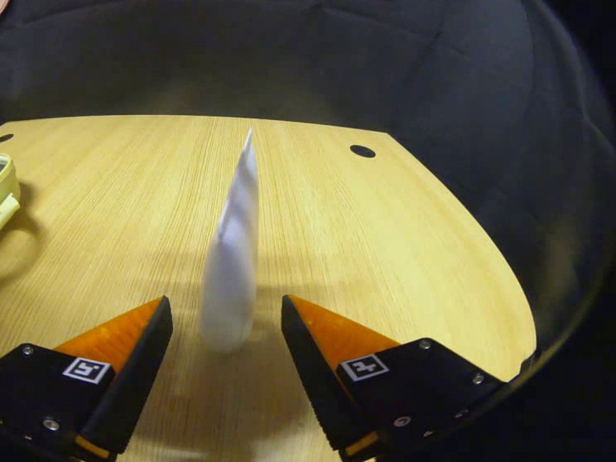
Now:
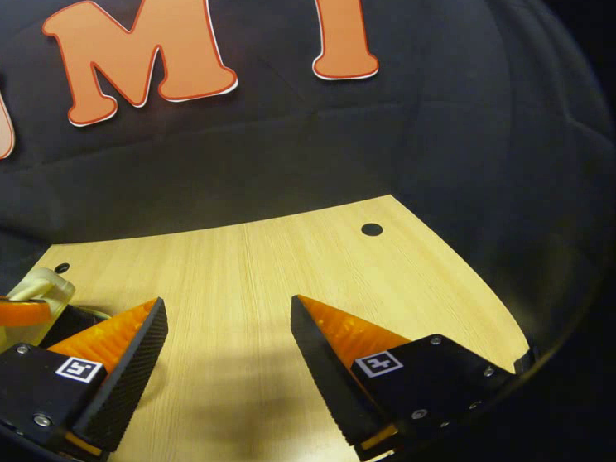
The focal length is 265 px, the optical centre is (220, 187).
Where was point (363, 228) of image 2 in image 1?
[352, 148]
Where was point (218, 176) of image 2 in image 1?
[197, 52]
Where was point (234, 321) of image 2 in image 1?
[160, 199]
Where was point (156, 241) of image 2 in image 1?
[111, 123]
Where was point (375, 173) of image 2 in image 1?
[376, 99]
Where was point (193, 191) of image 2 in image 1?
[166, 65]
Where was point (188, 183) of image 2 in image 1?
[163, 55]
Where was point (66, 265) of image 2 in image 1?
[10, 135]
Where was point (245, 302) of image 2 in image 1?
[183, 182]
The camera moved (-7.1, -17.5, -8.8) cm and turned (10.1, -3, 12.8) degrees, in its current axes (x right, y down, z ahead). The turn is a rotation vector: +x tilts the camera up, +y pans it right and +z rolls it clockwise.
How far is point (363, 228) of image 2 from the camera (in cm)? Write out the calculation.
Match in image 1: (352, 148)
Lens distortion: too large to triangulate
Depth by eye ≈ 56.5 cm
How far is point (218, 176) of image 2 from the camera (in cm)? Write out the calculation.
Match in image 1: (197, 52)
Lens distortion: too large to triangulate
Depth by eye ≈ 59.7 cm
